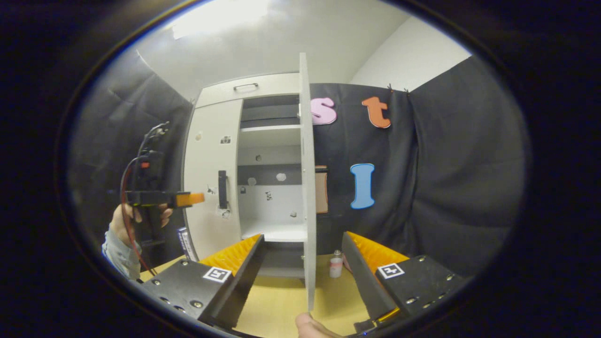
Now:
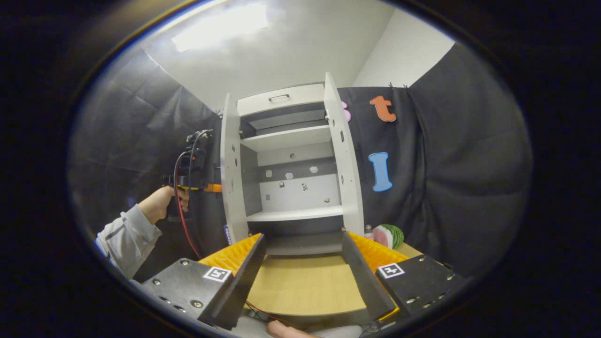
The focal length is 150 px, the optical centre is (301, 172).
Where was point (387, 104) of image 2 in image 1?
[382, 108]
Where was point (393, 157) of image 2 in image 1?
[380, 171]
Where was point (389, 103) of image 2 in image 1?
[384, 106]
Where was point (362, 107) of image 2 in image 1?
[351, 108]
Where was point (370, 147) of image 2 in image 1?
[355, 156]
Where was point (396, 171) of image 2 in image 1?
[381, 186]
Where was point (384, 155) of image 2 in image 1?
[369, 167]
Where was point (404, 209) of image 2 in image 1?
[384, 230]
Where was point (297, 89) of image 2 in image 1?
[269, 78]
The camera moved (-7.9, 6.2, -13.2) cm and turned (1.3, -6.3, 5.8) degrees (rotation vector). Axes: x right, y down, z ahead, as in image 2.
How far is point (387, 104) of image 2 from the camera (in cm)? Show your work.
Match in image 1: (382, 108)
Lens distortion: too large to triangulate
Depth ≈ 80.2 cm
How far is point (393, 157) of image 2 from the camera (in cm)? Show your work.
Match in image 1: (380, 171)
Lens distortion: too large to triangulate
Depth ≈ 78.4 cm
